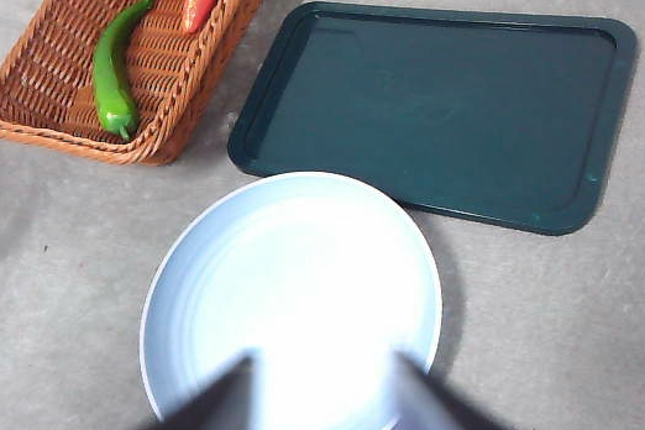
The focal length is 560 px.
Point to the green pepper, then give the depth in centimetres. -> (110, 75), 45.5 centimetres
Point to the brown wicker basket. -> (36, 83)
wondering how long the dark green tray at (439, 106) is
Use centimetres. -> At its longest, the dark green tray at (439, 106) measures roughly 27.0 centimetres.
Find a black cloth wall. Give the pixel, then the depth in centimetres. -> This photo doesn't show any black cloth wall.
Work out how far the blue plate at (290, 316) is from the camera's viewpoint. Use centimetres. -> The distance between the lens and the blue plate at (290, 316) is 37.2 centimetres.
